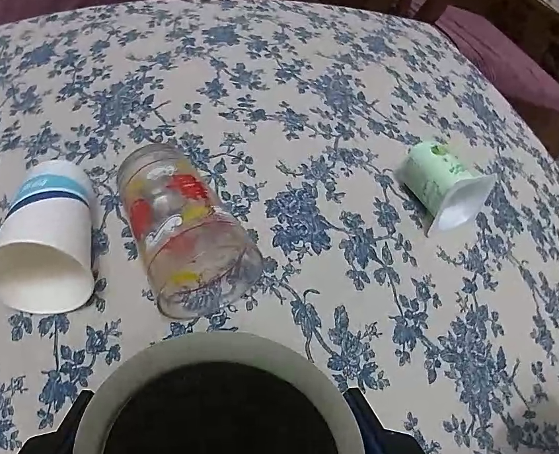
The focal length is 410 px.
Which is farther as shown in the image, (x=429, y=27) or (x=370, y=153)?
(x=429, y=27)

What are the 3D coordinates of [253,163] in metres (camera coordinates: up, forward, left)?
(0.054, 0.340, 0.021)

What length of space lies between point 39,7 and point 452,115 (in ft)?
3.00

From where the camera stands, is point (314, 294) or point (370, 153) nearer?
point (314, 294)

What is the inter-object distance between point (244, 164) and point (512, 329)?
0.865 feet

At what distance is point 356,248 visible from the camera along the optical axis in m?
0.30

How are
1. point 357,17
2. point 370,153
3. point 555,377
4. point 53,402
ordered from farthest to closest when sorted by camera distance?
point 357,17
point 370,153
point 555,377
point 53,402

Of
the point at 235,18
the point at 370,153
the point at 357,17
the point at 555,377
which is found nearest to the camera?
the point at 555,377

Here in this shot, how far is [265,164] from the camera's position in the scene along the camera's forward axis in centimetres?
34.2

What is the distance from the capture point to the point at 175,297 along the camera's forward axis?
0.818 feet

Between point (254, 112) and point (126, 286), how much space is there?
0.21m

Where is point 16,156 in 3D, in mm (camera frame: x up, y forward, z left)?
(71, 301, 227)

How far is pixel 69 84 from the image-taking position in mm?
372

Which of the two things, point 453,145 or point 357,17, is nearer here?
point 453,145

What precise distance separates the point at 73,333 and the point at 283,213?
0.568 feet

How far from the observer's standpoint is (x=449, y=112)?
473 millimetres

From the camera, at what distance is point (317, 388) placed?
8.3 cm

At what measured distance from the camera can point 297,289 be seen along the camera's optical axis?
271 millimetres

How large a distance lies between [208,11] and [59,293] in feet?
1.56

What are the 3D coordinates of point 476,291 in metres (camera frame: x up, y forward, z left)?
(-0.047, 0.306, -0.165)

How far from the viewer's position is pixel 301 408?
0.265ft

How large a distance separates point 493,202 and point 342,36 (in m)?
0.32

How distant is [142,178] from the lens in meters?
0.24
